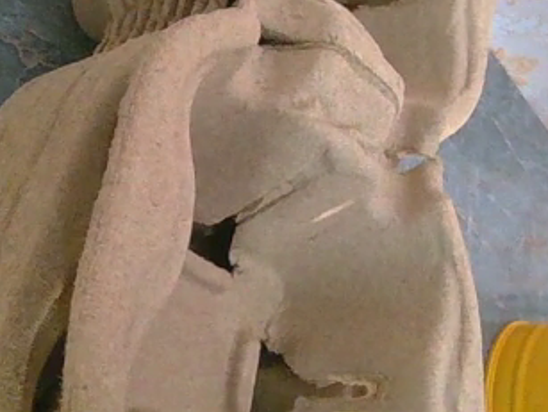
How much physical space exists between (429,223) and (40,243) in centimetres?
9.3

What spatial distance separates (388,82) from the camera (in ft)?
0.511

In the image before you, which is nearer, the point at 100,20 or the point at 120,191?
the point at 120,191

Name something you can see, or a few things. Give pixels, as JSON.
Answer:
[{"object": "top carrier", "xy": [172, 302]}]

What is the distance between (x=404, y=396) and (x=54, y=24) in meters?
0.138

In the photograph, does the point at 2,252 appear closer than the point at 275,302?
Yes

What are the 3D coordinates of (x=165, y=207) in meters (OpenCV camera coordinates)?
(-0.016, 0.000, 0.103)

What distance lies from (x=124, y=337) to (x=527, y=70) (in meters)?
0.443

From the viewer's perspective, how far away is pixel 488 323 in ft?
1.302

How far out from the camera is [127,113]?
0.332 feet

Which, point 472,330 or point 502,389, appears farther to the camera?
point 502,389

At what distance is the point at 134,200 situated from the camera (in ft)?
0.314

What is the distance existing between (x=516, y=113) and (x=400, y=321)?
32.3 cm

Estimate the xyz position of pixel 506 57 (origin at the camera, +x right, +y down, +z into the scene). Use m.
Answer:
(0.149, -0.096, 0.471)

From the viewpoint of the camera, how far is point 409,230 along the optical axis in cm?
16.3

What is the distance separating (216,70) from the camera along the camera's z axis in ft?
0.410

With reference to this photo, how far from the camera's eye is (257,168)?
0.148 metres

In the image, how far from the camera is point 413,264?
0.162 meters
